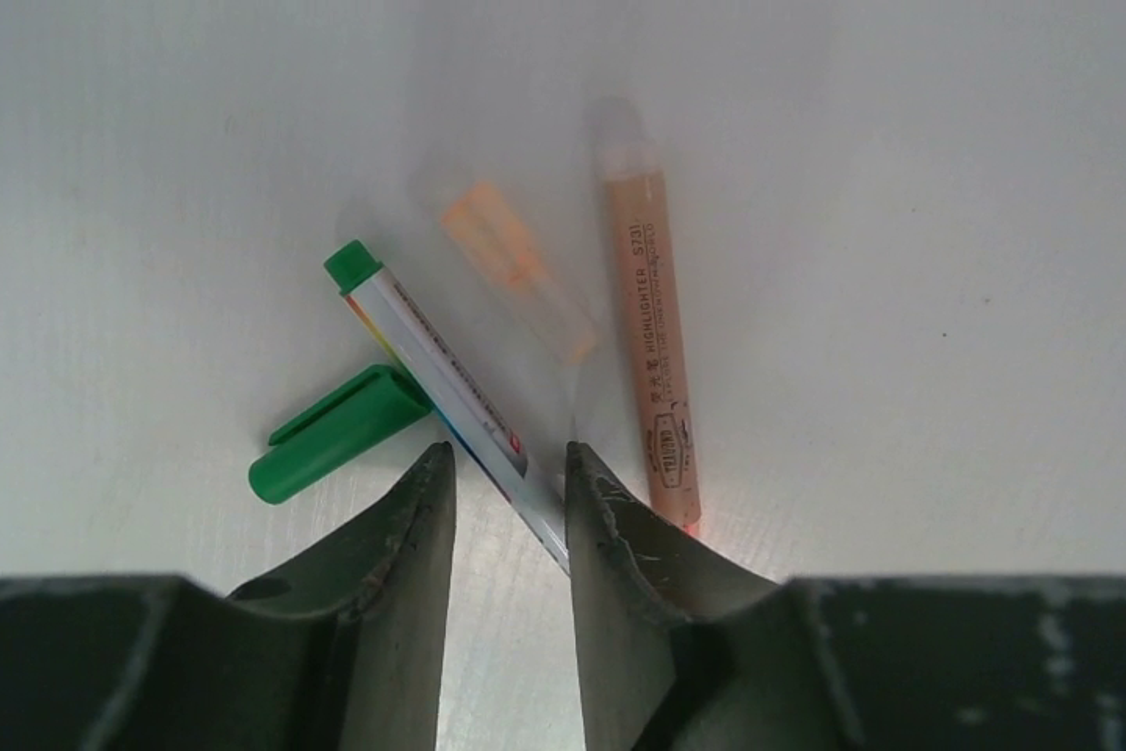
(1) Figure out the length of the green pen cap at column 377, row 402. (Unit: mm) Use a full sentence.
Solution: Physically, the green pen cap at column 377, row 402 is about 43 mm in length.
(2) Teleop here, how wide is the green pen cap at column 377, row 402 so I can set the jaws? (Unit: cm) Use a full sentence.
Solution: Side to side, the width of the green pen cap at column 377, row 402 is about 1.4 cm.
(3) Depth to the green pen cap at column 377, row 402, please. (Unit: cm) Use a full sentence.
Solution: The green pen cap at column 377, row 402 sits 14.1 cm from the camera.
